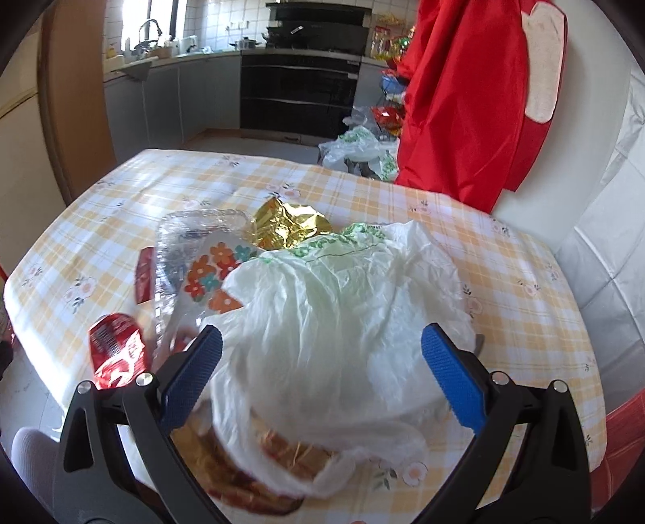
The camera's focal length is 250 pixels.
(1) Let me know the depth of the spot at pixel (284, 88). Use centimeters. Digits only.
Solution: 151.2
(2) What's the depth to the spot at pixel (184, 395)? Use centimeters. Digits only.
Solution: 6.8
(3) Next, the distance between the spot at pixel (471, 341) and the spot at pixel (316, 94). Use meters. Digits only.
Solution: 1.860
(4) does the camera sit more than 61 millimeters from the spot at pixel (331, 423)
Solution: yes
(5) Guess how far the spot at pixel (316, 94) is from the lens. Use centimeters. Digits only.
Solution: 151.9
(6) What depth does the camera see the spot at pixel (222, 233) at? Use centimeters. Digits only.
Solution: 22.1
